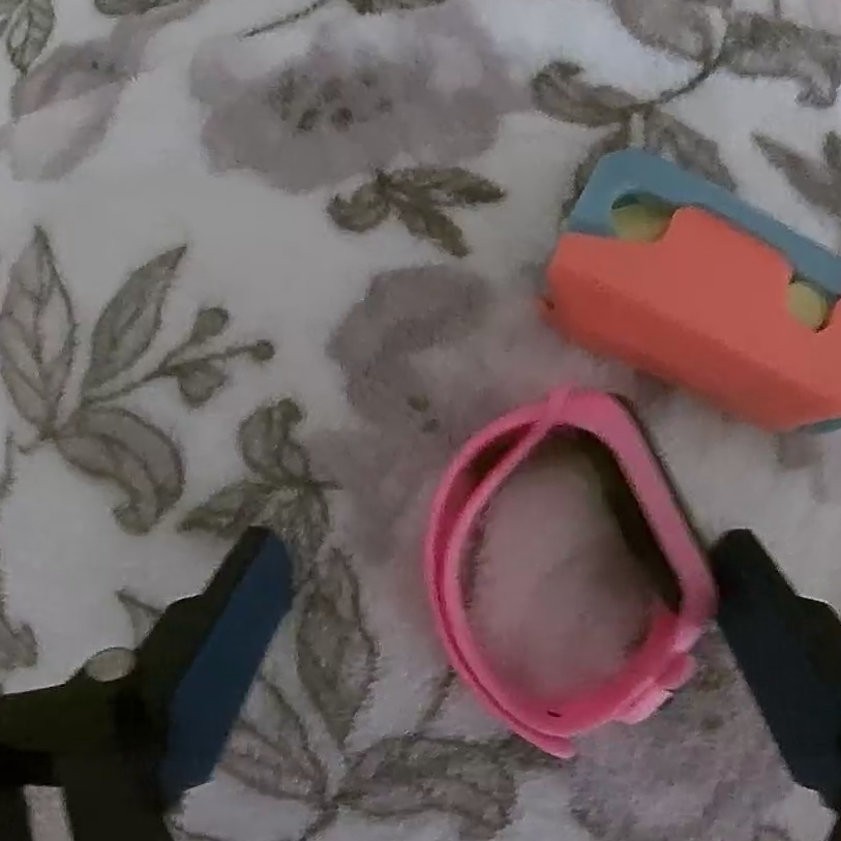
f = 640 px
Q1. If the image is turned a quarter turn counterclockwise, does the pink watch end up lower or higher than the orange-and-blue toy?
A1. lower

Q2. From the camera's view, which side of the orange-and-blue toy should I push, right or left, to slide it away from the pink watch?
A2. left

